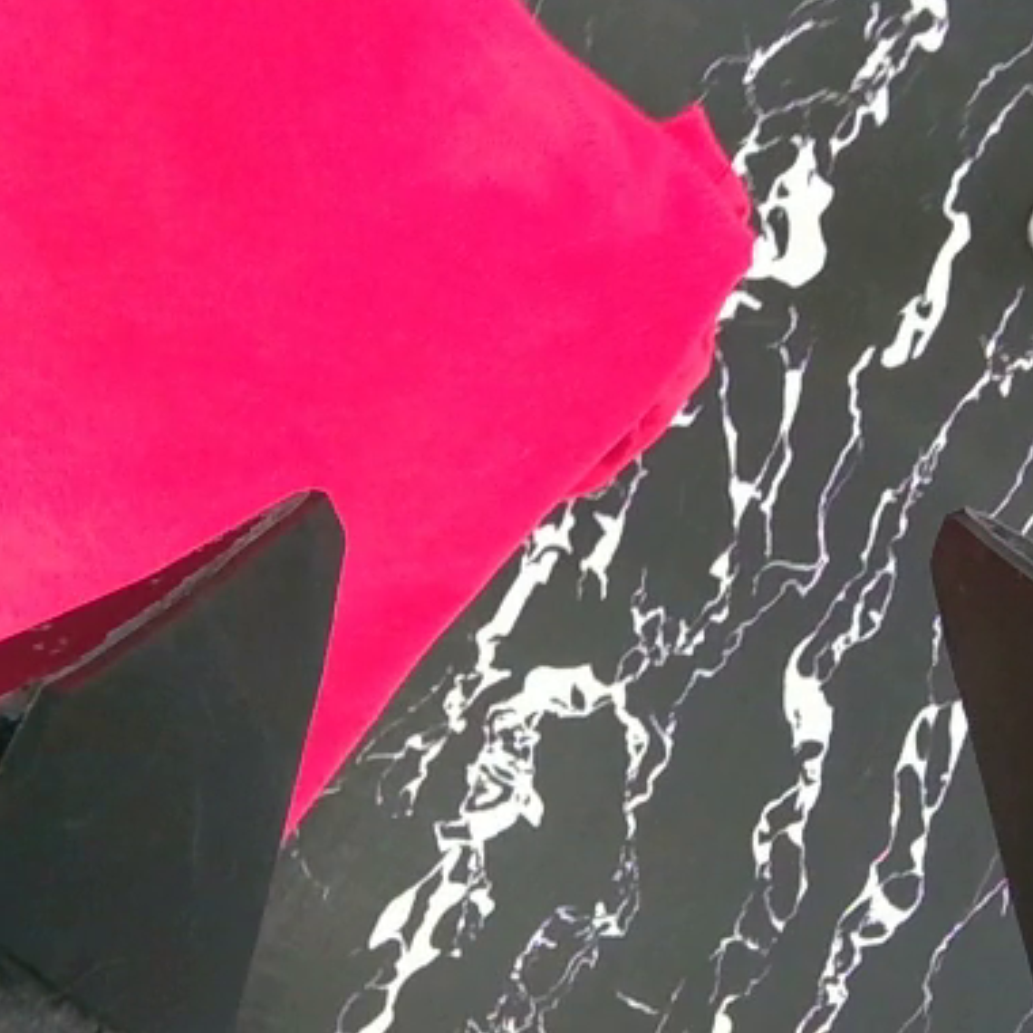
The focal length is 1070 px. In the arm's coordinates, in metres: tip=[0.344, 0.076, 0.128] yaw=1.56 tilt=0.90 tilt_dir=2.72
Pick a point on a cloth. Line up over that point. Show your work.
Cloth: at (188, 194)
Spot straight below the gripper: (443, 462)
Gap right in the image ≈ -0.050 m
Gap up in the image ≈ 0.053 m
Image right, in the arm's axes = (cos(yaw), sin(yaw)) = (cos(1.56), sin(1.56)) = (0.011, 1.000)
Image up, in the arm's axes = (-sin(yaw), cos(yaw)) = (-1.000, 0.011)
Move = gap right × image right + gap up × image up = -0.050 × (0.011, 1.000) + 0.053 × (-1.000, 0.011) = (-0.054, -0.049) m
Goal = tip + move = (0.344, 0.076) + (-0.054, -0.049) = (0.290, 0.027) m
Length of the move = √((-0.054)² + (-0.049)²) = 0.073 m
Already lined up (within 0.02 m)? 0.073 ≥ 0.02, so no
